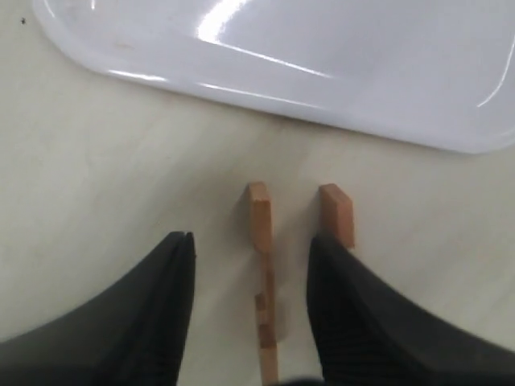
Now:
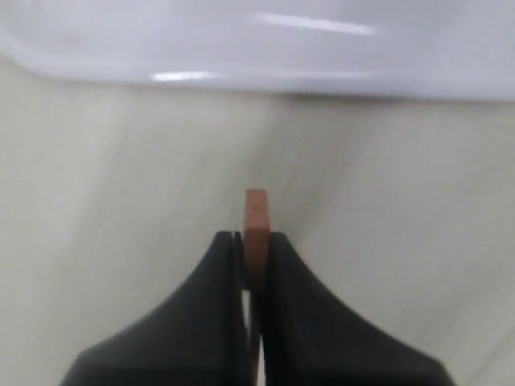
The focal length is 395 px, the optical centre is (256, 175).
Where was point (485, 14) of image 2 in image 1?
[453, 91]
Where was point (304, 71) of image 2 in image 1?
[314, 109]
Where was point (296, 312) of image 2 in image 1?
on the gripper
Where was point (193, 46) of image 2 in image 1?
[227, 72]
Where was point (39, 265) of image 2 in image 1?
[26, 252]
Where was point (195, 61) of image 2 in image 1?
[227, 85]
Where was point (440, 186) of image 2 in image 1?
[404, 221]
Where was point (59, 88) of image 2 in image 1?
[96, 86]
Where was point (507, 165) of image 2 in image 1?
[456, 210]
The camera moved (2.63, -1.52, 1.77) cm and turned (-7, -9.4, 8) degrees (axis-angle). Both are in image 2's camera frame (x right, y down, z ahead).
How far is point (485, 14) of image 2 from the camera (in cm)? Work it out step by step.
Same point in image 1: (453, 91)
Lens distortion: small
Without the rotation = (453, 91) rotated by (7, 9.4, -8) degrees = (533, -9)
Disparity in x = 533 - 485 = 48 px
Pixels from centre = 533 - 256 = 277 px
Depth = (focal length · move right - pixels from centre · move ahead) / disparity = (395 · 2.63 - 277 · 1.77) / 48 = (1038.85 - 490.29) / 48 = 548.56 / 48 = 11.4 cm
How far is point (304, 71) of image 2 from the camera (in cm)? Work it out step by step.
Same point in image 1: (314, 109)
Lens distortion: small
Without the rotation = (314, 109) rotated by (7, 9.4, -8) degrees = (371, 42)
Disparity in x = 371 - 304 = 67 px
Pixels from centre = 371 - 256 = 115 px
Depth = (focal length · move right - pixels from centre · move ahead) / disparity = (395 · 2.63 - 115 · 1.77) / 67 = (1038.85 - 203.55) / 67 = 835.3 / 67 = 12.5 cm
